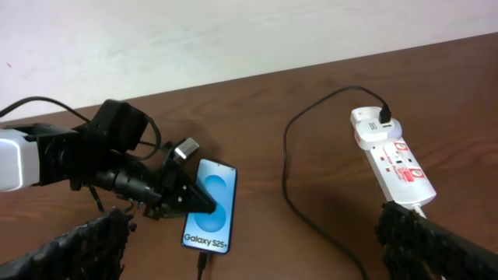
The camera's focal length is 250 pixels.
If a flashlight at the connector at [201, 263] were aimed straight at the plug at [382, 124], which way across the photo would its beam point, right or left?
Answer:
right
If the robot turned its wrist camera as little as possible so that the plug at [382, 124] ended up dead centre, would it turn right or left?
Answer:
right
Scanning the photo from top to bottom, which of the connector at [201, 263] or the plug at [382, 124] would you reach last?
Answer:
the connector
